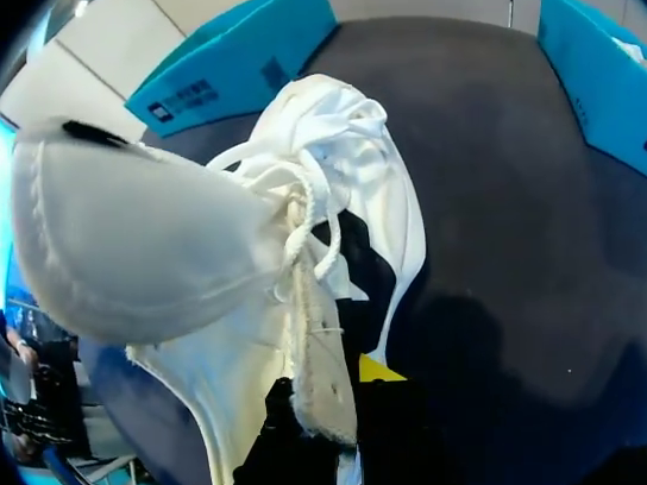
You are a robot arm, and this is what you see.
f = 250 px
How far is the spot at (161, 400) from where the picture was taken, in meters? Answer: ~0.237 meters
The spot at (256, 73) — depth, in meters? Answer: ~0.266 meters
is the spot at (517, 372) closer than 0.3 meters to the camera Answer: yes
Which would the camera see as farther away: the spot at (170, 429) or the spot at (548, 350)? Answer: the spot at (170, 429)
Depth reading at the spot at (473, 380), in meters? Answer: ~0.138 meters
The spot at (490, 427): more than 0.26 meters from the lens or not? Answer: no
